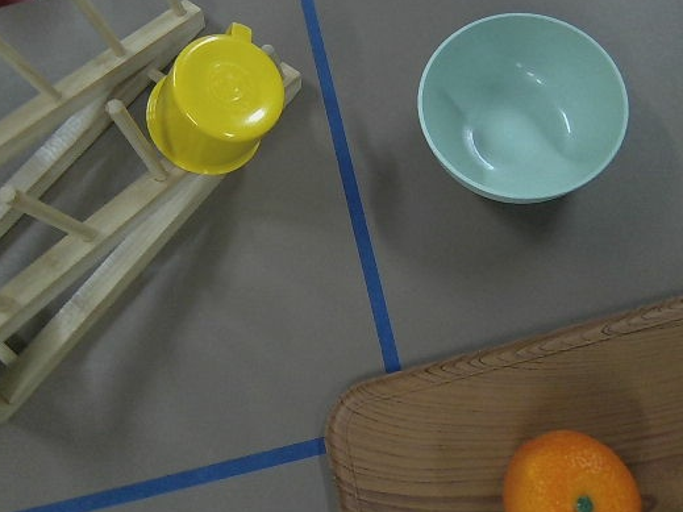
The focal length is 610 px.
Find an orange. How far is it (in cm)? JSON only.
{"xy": [565, 475], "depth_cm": 32.4}
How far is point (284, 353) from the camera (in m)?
0.406
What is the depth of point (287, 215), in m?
0.439
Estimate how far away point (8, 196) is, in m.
0.294
